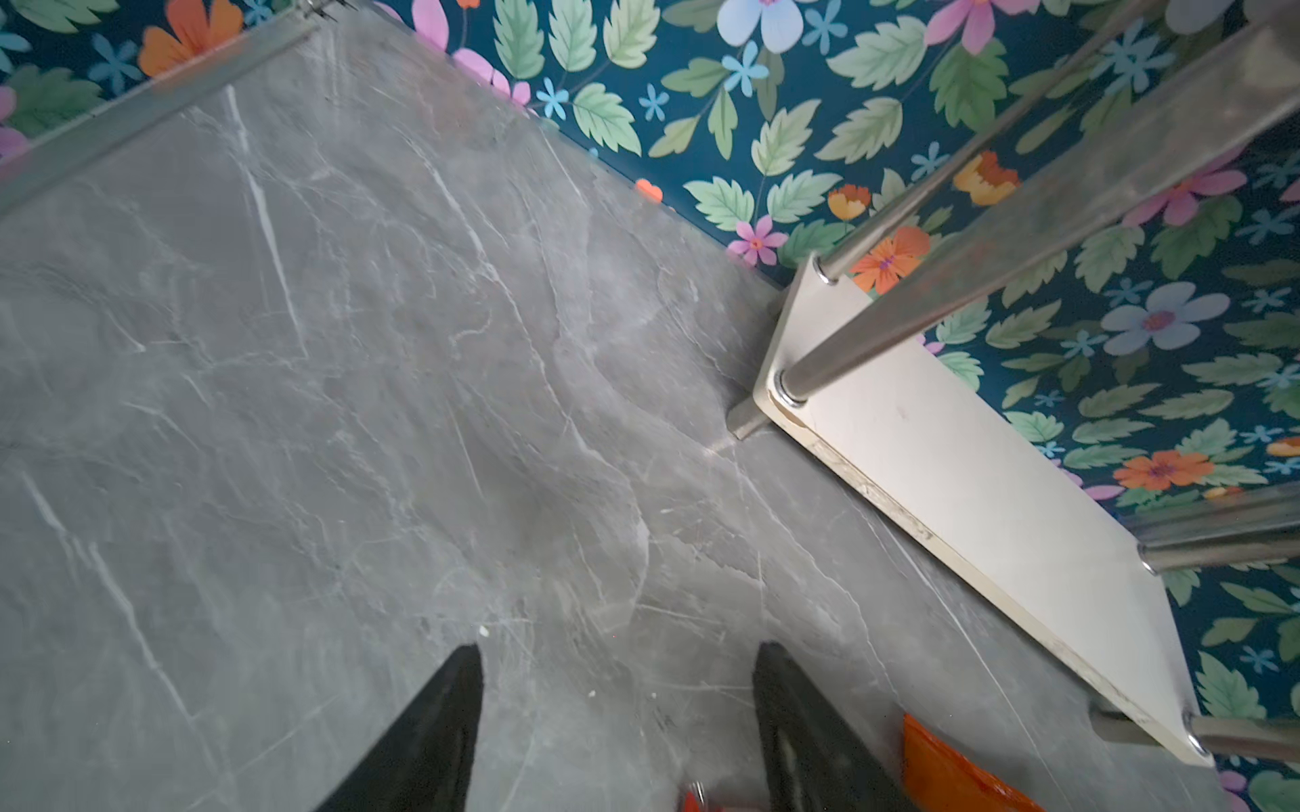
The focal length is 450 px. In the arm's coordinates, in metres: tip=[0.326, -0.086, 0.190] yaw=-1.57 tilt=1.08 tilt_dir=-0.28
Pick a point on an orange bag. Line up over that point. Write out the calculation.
Orange bag: pixel (945, 782)
Going straight down, the gripper lands at: (470, 688)
Error right in the picture ≈ 0.308 m
Error up in the picture ≈ -0.051 m
Picture right, in the arm's axes = (cos(yaw), sin(yaw)) = (cos(-1.57), sin(-1.57)) = (0.001, -1.000)
Picture up, in the arm's axes = (-sin(yaw), cos(yaw)) = (1.000, 0.001)
Move = error right × picture right + error up × picture up = 0.308 × (0.001, -1.000) + (-0.051) × (1.000, 0.001) = (-0.051, -0.308) m
Target = tip + move = (0.326, -0.086) + (-0.051, -0.308) = (0.275, -0.394) m
Distance to move = √((-0.051)² + (-0.308)²) = 0.312 m
Already lined up (within 0.02 m)? 0.312 ≥ 0.02, so no
